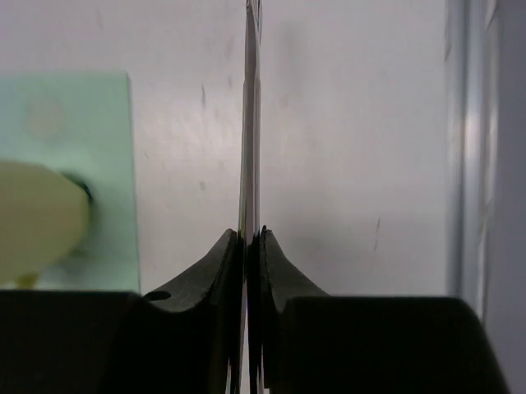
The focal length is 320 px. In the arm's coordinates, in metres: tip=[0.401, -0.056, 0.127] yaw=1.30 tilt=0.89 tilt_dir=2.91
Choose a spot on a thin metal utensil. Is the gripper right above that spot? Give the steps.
Thin metal utensil: at (251, 123)
Going straight down, the gripper lands at: (262, 221)
Gap right in the picture ≈ -0.010 m
Gap up in the picture ≈ 0.079 m
Picture right, in the arm's axes = (cos(yaw), sin(yaw)) = (cos(1.30), sin(1.30)) = (0.267, 0.964)
Picture up, in the arm's axes = (-sin(yaw), cos(yaw)) = (-0.964, 0.267)
Move = gap right × picture right + gap up × picture up = -0.010 × (0.267, 0.964) + 0.079 × (-0.964, 0.267) = (-0.079, 0.011) m
New position = tip + move = (0.401, -0.056) + (-0.079, 0.011) = (0.322, -0.045) m
Length of the move = √((-0.079)² + 0.011²) = 0.080 m
Lined up (within 0.02 m)? 0.080 ≥ 0.02, so no
